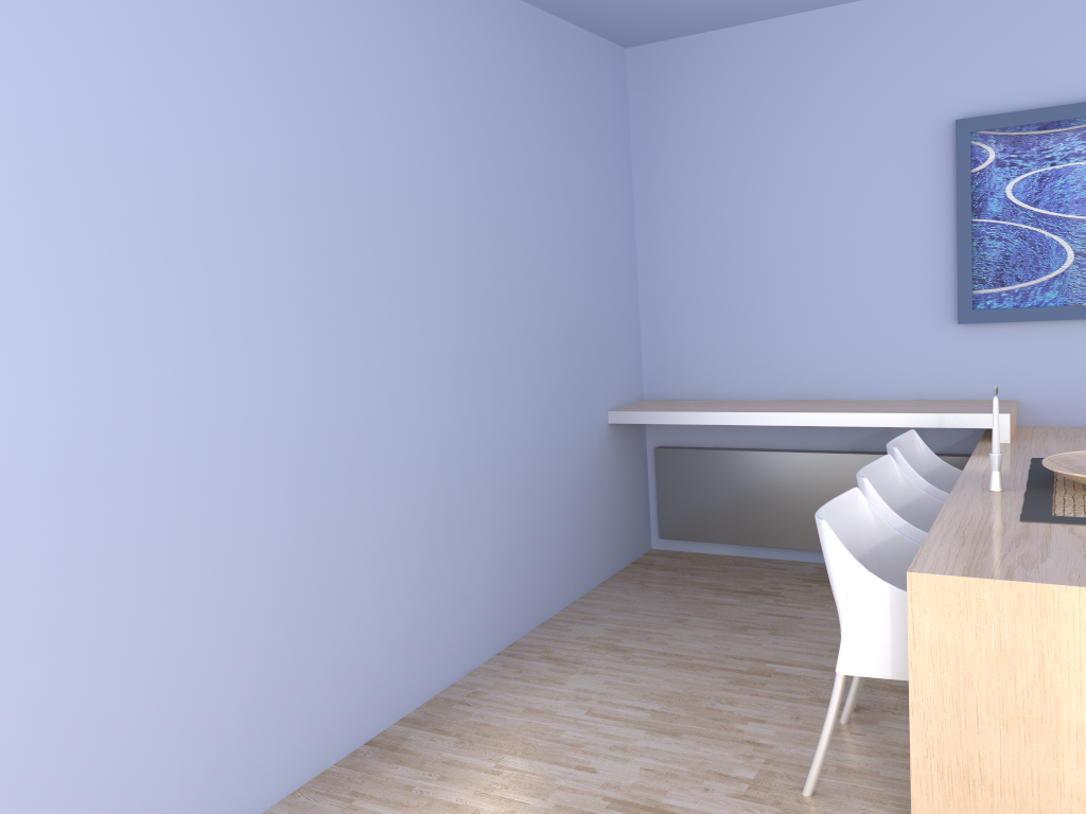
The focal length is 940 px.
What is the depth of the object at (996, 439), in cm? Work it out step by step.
Edge pixels: (996, 386), (996, 492)
Actual span ≈ 34.3 cm
Span in the image = 492 - 386 = 106 px
Distance from the camera = focal length × actual span / span in the image = 940 × 34.3 / 106 = 304.2 cm
